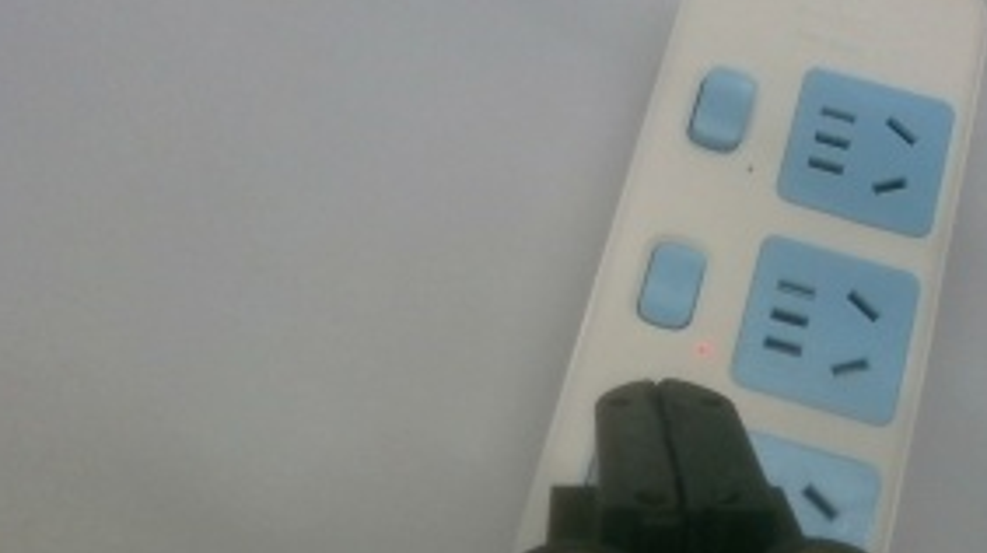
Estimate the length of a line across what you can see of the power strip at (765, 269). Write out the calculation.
True span ≈ 6.9 cm
Opposite edges: (610, 236), (935, 305)
Span in the image = √((935 - 610)² + (305 - 236)²) = 332 px
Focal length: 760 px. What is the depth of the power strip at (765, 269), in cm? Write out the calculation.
Depth = focal length · true span / span in the image = 760 · 6.9 / 332 = 15.8 cm
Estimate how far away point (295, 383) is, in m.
0.181
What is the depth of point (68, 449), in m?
0.176
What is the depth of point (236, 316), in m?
0.184
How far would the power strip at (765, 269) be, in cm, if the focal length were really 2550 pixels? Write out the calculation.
Depth = focal length · true span / span in the image = 2550 · 6.9 / 332 = 53.0 cm
